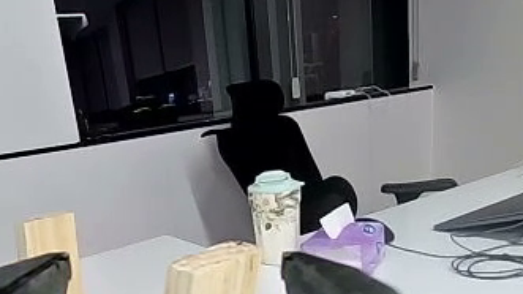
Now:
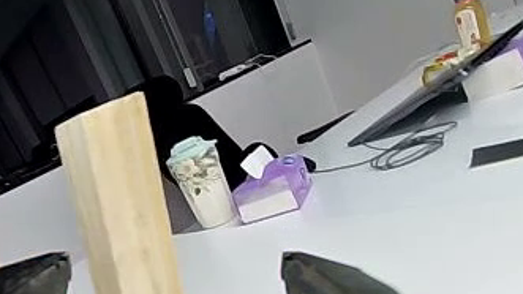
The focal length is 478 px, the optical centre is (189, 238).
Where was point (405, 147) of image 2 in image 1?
[493, 258]
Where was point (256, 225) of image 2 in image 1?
hidden
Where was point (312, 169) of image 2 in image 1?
[388, 242]
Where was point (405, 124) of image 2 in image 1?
[502, 228]
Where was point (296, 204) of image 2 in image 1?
hidden
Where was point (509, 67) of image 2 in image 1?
out of view
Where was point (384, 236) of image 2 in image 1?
out of view
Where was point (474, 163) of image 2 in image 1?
out of view
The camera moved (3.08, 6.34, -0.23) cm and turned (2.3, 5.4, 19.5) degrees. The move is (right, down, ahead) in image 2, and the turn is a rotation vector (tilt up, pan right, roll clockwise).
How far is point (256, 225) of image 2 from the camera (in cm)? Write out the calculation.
In image 1: hidden, so can't triangulate
Estimated depth ≈ 74.5 cm
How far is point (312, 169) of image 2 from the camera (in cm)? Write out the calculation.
In image 1: (388, 242)
Lens distortion: small
Without the rotation = (388, 242) rotated by (-2.3, -5.4, -19.5) degrees = (331, 203)
Shift in y = 203 - 169 = 34 px
Pixels from centre = 203 - 238 = -35 px
Depth = (focal length * move down - pixels from centre * move ahead) / shift = (478 * 6.34 - (-35) * (-0.23)) / 34 = (3030.52 - 8.05) / 34 = 3022.47 / 34 = 88.9 cm
